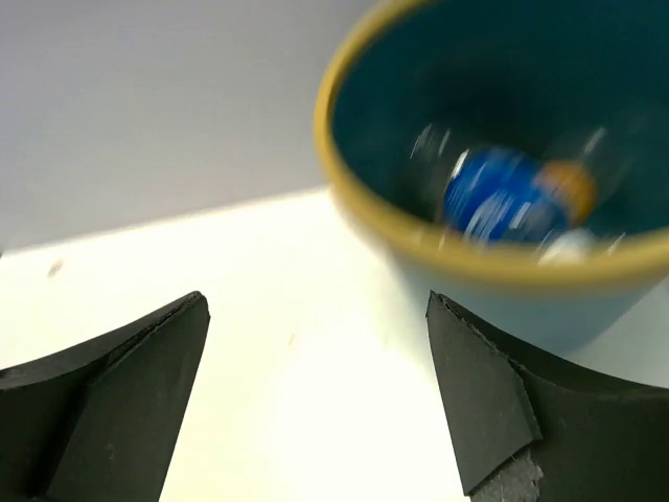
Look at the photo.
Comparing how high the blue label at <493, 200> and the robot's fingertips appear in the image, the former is higher.
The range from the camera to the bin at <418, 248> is 179 millimeters.
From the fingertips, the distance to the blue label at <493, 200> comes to 214 millimeters.
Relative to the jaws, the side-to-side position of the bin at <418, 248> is 43 millimeters to the right.
